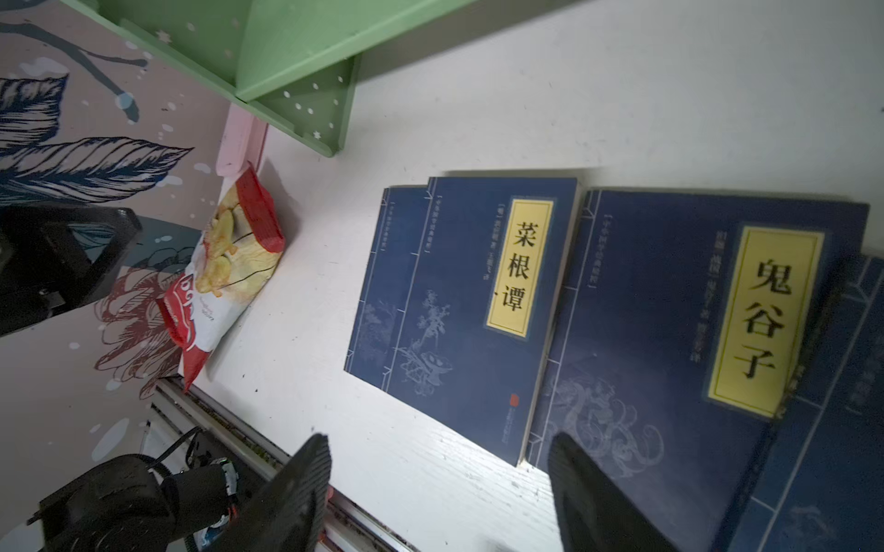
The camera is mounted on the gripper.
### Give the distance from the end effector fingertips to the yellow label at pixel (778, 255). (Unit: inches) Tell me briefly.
Around 8 inches, I'd say.

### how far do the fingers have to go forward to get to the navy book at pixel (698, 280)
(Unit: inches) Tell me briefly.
Close to 4 inches.

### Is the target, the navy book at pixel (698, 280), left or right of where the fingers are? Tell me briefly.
Right, judging by the image.

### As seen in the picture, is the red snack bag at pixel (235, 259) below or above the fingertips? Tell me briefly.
The red snack bag at pixel (235, 259) appears above the fingertips in the picture.

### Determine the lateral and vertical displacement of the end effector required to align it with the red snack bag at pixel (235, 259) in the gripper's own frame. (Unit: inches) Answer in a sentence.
Move the gripper 10 inches to the left and 3 inches down.

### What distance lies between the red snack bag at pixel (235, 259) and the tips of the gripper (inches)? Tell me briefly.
Around 16 inches, I'd say.

